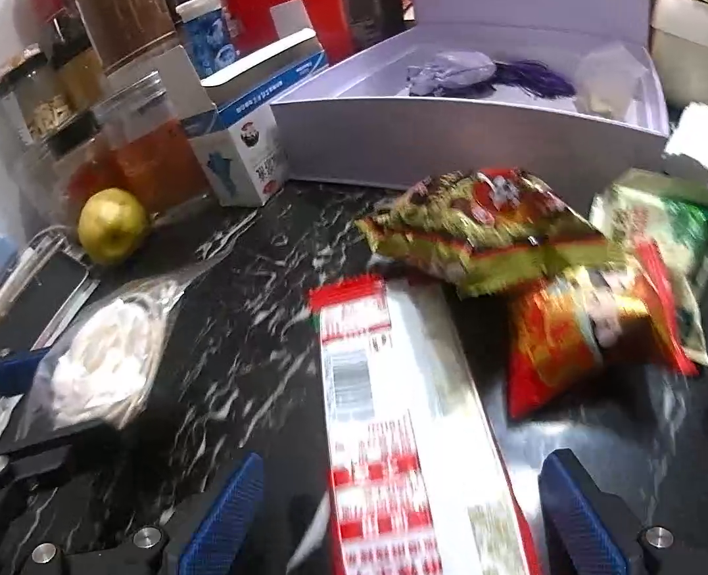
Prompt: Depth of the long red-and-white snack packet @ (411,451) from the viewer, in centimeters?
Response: 11.5 centimeters

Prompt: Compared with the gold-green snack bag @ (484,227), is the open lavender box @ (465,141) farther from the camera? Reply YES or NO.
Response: YES

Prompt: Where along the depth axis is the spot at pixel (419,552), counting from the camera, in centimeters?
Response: 9.5 centimeters

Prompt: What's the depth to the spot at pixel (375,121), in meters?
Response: 0.205 meters

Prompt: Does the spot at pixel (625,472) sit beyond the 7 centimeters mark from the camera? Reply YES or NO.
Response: YES

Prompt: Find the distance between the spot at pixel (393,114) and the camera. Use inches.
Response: 7.7 inches

